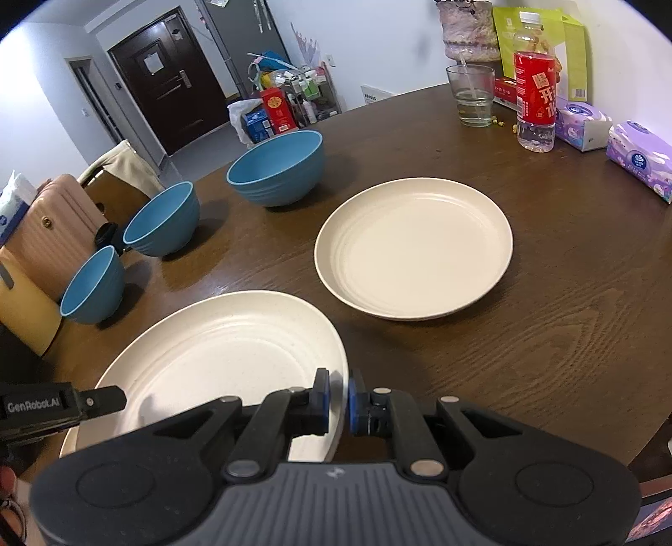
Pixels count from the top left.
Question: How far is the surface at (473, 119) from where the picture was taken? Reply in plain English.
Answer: Its depth is about 43.6 centimeters.

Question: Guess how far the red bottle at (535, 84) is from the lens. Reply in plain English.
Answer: Approximately 27.5 centimeters.

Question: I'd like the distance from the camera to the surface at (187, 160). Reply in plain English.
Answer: It's roughly 332.2 centimeters from the lens.

